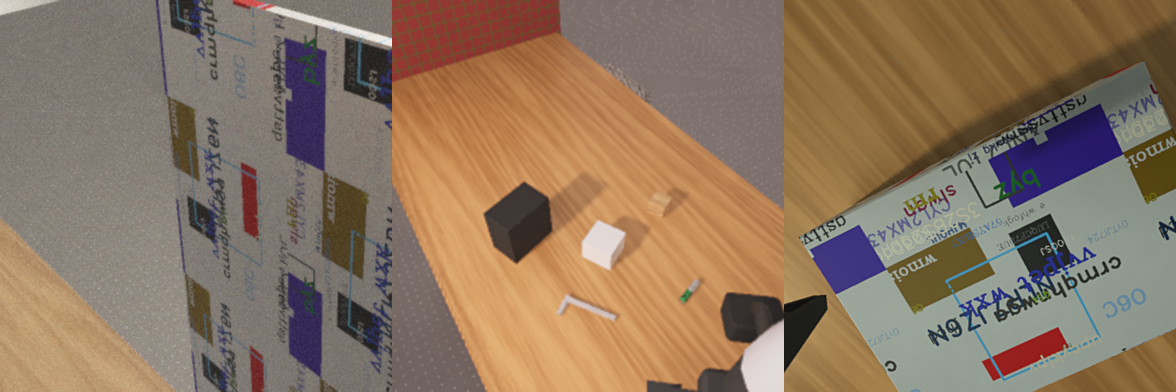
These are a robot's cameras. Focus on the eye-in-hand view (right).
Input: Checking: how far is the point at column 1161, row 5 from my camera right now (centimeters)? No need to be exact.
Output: 17 cm
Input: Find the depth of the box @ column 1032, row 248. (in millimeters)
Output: 155 mm
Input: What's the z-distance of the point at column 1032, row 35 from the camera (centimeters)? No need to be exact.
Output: 18 cm
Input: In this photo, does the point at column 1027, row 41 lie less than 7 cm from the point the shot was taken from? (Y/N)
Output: N
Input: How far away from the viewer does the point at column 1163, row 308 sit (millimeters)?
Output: 154 mm
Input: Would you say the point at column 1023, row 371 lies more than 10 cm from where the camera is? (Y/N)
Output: Y
